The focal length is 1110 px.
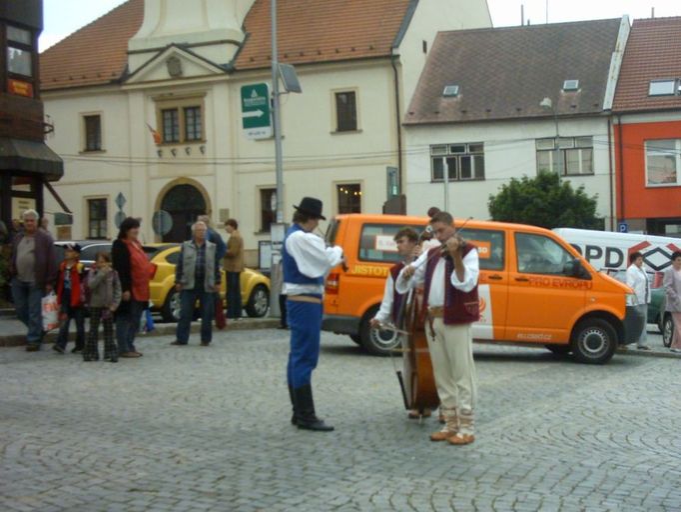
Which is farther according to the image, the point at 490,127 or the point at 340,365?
the point at 490,127

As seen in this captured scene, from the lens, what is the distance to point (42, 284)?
1465 cm

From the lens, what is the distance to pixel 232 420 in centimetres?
952

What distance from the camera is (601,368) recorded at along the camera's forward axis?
15.3m

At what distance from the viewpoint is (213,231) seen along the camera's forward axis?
16891 millimetres

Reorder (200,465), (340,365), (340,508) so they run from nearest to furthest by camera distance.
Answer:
(340,508), (200,465), (340,365)

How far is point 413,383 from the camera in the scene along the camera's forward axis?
31.1 feet

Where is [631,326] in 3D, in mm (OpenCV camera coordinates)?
(4171, 1009, 15891)

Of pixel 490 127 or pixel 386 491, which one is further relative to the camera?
pixel 490 127

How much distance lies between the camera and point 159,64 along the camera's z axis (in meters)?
48.8

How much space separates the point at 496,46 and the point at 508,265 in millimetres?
34312

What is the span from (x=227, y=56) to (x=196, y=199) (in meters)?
6.39

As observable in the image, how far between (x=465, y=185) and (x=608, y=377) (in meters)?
31.2

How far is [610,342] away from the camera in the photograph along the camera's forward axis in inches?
619

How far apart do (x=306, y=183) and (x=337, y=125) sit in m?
2.78

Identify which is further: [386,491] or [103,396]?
[103,396]

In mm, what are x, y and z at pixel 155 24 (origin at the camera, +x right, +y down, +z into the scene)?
(-8294, -10351, 49656)

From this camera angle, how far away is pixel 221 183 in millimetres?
48031

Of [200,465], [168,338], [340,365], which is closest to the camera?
[200,465]

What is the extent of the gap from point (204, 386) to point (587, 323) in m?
6.39

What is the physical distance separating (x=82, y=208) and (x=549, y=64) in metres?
21.7

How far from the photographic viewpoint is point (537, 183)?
41.1 m

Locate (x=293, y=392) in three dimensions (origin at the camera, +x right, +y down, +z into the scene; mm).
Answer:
(-392, 1125, 9156)
